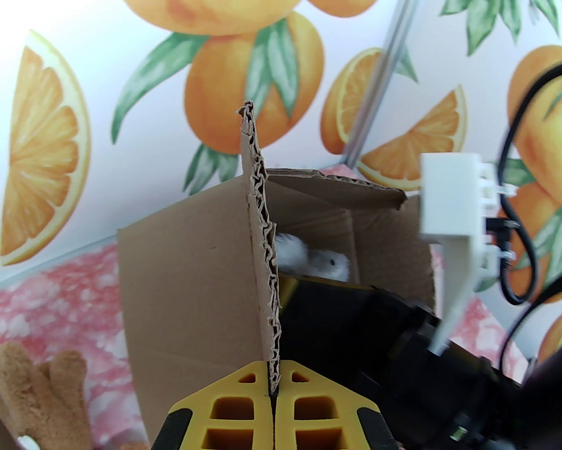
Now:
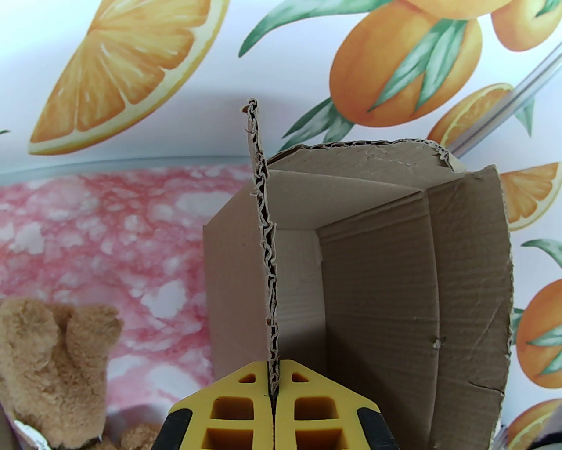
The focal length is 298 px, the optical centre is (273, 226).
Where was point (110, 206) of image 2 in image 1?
[68, 287]
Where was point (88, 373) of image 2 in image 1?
[68, 401]
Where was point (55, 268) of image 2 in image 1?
[41, 343]
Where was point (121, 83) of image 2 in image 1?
[44, 194]
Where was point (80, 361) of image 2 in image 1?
[61, 393]
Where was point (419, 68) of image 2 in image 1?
[266, 82]
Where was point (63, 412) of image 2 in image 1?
[49, 425]
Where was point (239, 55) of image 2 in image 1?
[113, 143]
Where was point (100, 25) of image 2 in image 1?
[15, 157]
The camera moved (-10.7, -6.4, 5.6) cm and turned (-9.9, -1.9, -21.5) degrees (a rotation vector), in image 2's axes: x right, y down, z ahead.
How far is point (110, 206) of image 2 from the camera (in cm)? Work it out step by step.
In image 1: (68, 287)
Lens distortion: too large to triangulate
Estimated depth ≈ 31.6 cm
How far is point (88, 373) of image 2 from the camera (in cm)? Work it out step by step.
In image 1: (68, 401)
Lens distortion: too large to triangulate
Estimated depth ≈ 18.2 cm
